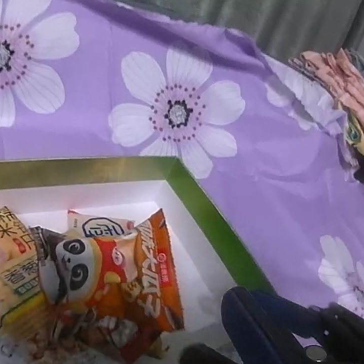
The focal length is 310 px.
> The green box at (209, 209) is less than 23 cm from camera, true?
no
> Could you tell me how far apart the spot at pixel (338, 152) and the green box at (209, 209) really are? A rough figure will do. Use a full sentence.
Taking depth into account, the spot at pixel (338, 152) and the green box at (209, 209) are 53 cm apart.
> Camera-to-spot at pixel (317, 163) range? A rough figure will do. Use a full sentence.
The distance from the camera to the spot at pixel (317, 163) is 61 cm.
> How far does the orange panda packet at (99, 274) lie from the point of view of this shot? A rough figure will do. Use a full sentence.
The depth of the orange panda packet at (99, 274) is 16 cm.
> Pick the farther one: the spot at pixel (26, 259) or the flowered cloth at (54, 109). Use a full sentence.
Looking at the spot at pixel (26, 259) and the flowered cloth at (54, 109), the one further back is the flowered cloth at (54, 109).
